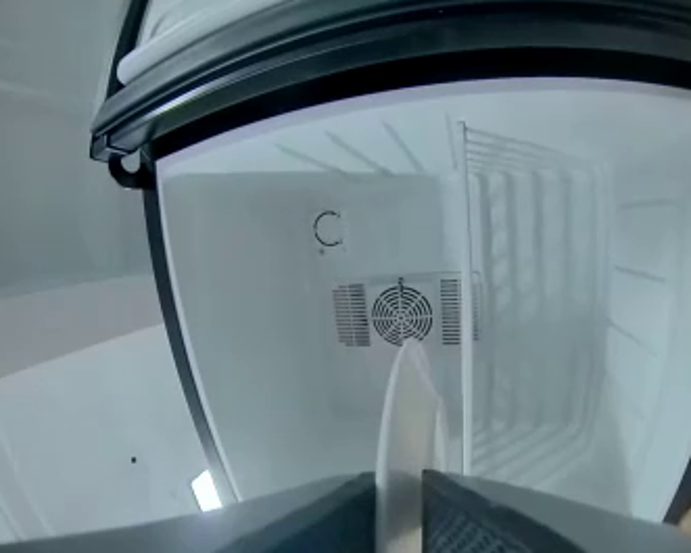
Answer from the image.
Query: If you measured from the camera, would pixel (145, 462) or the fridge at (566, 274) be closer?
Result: The fridge at (566, 274).
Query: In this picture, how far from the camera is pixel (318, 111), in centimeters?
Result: Approximately 19.2 cm.
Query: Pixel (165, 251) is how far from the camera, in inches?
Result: Approximately 10.1 in.
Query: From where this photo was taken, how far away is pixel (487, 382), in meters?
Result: Approximately 0.368 m.
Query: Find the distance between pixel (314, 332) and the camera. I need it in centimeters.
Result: Approximately 44.1 cm.
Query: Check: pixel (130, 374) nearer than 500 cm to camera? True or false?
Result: True.
